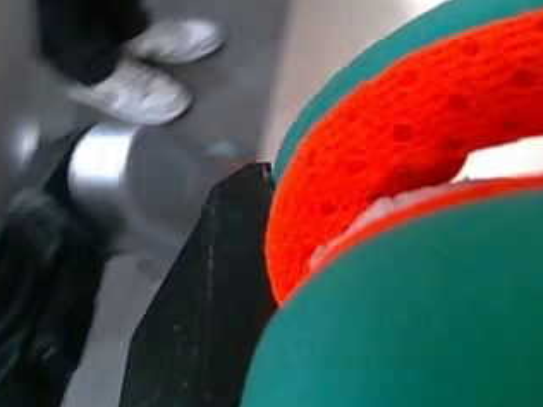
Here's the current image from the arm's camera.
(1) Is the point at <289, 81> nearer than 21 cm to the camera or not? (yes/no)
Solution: no
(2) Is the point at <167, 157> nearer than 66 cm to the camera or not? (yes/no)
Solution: yes
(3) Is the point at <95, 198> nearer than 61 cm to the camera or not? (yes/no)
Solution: yes
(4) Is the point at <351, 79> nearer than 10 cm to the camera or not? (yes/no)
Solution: yes
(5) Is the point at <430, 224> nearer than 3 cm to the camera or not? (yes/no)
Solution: no
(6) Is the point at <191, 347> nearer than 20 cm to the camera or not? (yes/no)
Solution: yes
